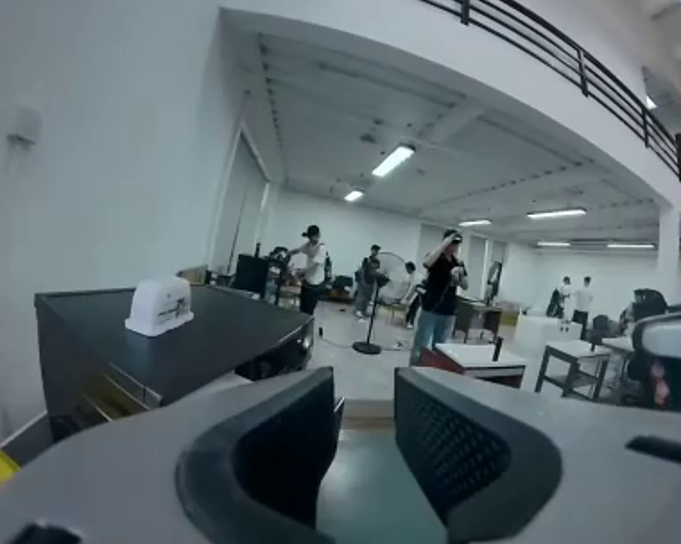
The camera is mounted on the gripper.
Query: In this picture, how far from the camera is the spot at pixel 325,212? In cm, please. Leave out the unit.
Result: 511.8
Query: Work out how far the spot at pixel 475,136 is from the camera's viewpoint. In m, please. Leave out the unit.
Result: 2.611
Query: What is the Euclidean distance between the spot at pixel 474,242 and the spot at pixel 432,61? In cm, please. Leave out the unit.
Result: 406.3
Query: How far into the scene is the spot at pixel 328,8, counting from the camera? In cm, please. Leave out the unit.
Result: 119.7
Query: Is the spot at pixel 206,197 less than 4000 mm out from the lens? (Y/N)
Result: Y
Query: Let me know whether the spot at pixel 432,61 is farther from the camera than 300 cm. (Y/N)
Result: N
